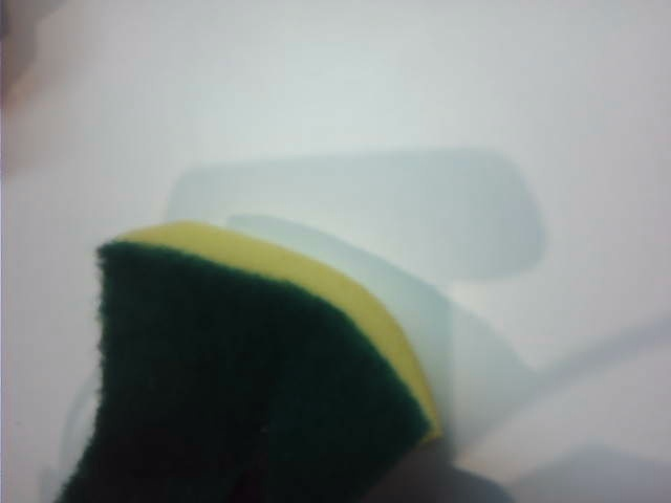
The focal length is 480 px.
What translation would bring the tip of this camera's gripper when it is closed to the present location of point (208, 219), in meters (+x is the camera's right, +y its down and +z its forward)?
(-0.021, -0.044, 0.012)

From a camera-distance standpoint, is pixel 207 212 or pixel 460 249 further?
pixel 207 212

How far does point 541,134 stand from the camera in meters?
0.077

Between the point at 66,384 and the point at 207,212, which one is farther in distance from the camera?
the point at 66,384

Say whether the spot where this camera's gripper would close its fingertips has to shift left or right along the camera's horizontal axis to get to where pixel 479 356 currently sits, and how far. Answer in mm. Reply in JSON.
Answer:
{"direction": "right", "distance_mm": 32}

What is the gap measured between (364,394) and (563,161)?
48 millimetres

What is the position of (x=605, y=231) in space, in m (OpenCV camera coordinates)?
(0.040, -0.003, 0.073)

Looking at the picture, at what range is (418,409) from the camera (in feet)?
0.239

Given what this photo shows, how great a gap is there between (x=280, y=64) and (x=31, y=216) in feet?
0.297

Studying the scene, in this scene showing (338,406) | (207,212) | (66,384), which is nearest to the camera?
(338,406)

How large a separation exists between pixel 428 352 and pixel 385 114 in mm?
44

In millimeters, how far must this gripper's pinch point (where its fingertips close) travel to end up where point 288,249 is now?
37

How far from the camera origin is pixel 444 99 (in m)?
0.084

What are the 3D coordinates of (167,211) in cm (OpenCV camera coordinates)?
(-4.2, -0.9, 11.4)

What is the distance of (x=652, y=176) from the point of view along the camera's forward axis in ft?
0.231

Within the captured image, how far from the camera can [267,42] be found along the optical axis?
10.1 cm

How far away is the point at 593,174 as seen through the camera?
74 millimetres

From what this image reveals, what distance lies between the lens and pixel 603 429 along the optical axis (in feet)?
0.240

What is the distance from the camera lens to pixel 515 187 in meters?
0.079

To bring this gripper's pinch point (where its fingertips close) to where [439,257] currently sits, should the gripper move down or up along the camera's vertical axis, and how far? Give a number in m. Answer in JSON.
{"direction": "up", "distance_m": 0.036}

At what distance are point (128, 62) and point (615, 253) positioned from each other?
11.5cm

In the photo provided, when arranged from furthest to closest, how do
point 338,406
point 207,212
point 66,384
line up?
1. point 66,384
2. point 207,212
3. point 338,406

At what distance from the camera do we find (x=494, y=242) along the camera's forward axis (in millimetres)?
80

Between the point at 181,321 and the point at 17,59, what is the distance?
0.377ft

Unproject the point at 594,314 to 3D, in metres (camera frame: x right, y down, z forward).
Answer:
(0.039, 0.010, 0.074)

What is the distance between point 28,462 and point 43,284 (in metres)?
0.054
